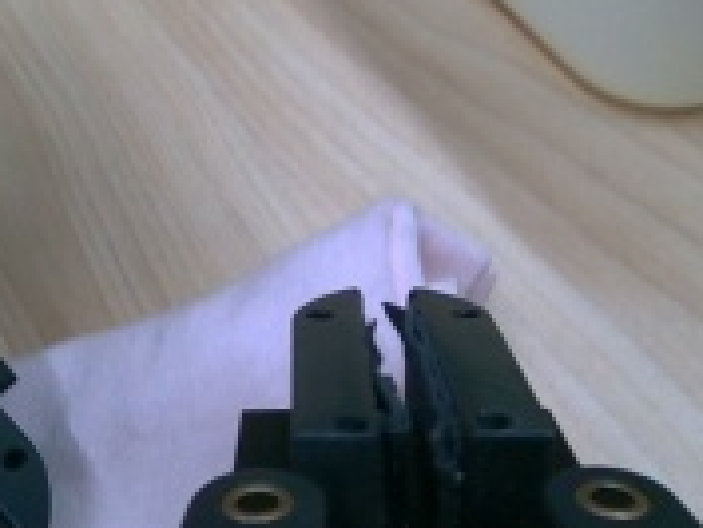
Out of pixel x=196, y=17 and pixel x=164, y=526, which one is the farther away?

Pixel x=196, y=17

Out of pixel x=450, y=212 and pixel x=323, y=478, which one is the farther away?

Pixel x=450, y=212

Out of pixel x=486, y=125 and pixel x=486, y=474, which one is the farther away?

Pixel x=486, y=125

Depth to pixel x=494, y=184, please. Answer in centimeters. Round it. Write numbers in words.

Nineteen centimetres

Kindly provide the distance between pixel x=196, y=17 and pixel x=323, y=478. Answer in centimeters. Round it. Write numbers in words.

Seventeen centimetres

